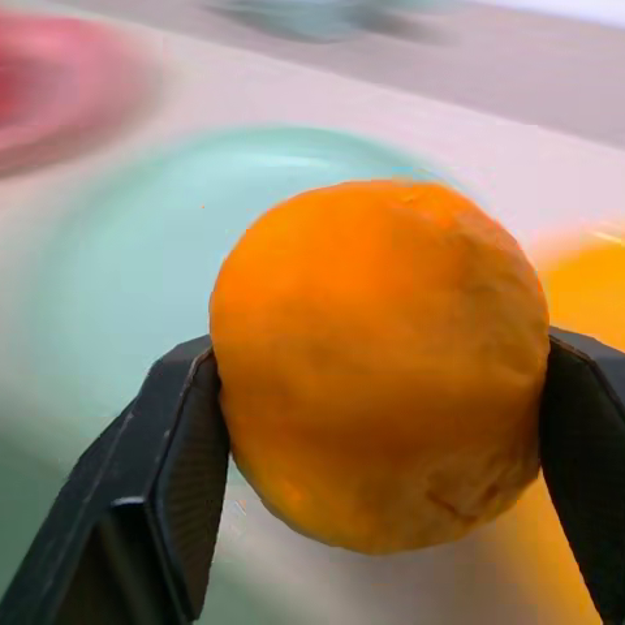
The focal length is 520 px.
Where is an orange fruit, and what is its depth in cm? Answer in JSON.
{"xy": [378, 380], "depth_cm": 7.1}
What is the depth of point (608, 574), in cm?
6.8
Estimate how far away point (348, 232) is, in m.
0.08
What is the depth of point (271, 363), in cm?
7.5
